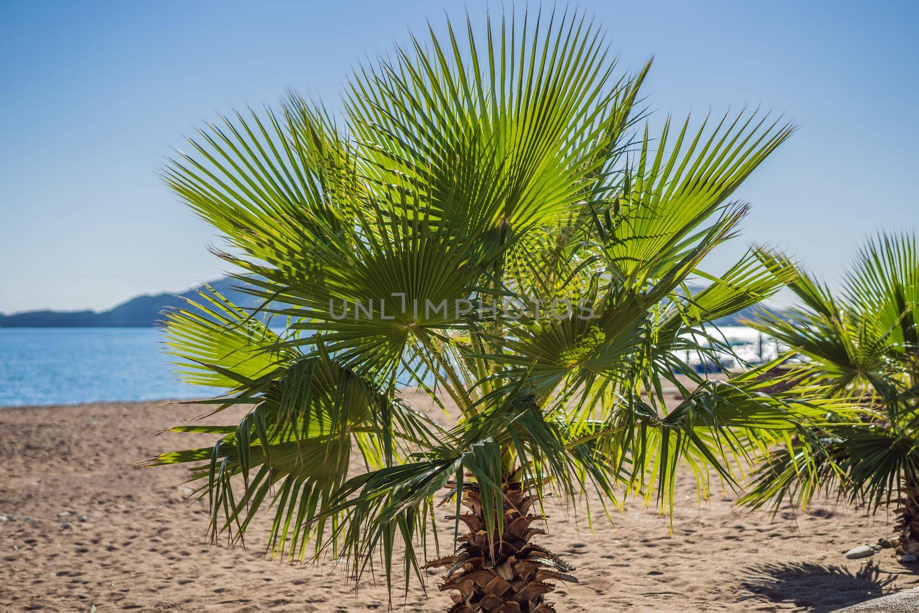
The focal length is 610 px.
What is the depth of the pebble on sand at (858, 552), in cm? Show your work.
Edges: (844, 555), (874, 549)
Physical size ≈ 22.3 cm
Size in the image = sqrt((874 - 844)^2 + (555 - 549)^2) = 31 px
Depth = focal length * physical size / size in the image = 610 * 22.3 / 31 = 438.8 cm
